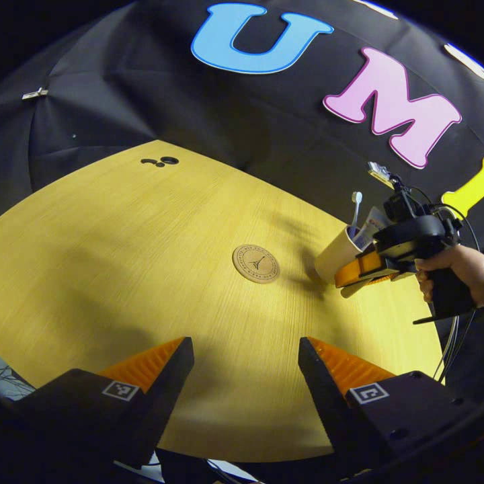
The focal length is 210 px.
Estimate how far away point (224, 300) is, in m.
0.309
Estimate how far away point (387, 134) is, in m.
0.419
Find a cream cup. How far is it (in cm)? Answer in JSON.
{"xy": [337, 254], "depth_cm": 35.6}
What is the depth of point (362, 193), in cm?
59.0
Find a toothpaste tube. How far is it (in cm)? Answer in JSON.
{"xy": [372, 225], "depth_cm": 30.6}
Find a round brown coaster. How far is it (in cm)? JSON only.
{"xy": [257, 263], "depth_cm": 39.2}
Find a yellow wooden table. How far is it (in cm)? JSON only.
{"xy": [102, 255], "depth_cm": 26.8}
